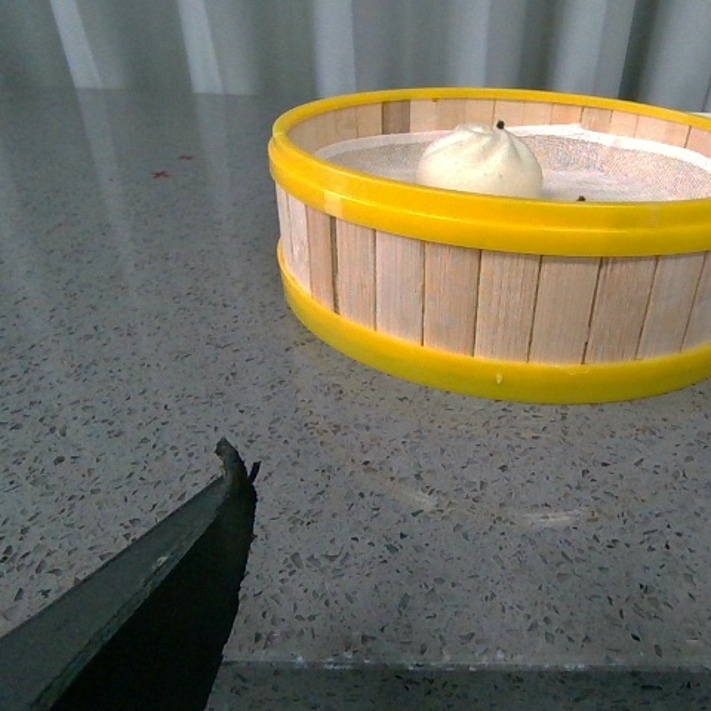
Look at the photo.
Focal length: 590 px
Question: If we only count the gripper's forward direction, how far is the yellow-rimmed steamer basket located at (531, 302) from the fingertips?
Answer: It's 8.6 centimetres.

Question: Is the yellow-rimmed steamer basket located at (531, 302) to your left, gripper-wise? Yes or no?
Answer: No.

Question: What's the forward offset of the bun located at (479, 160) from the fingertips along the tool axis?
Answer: 18.2 centimetres more.

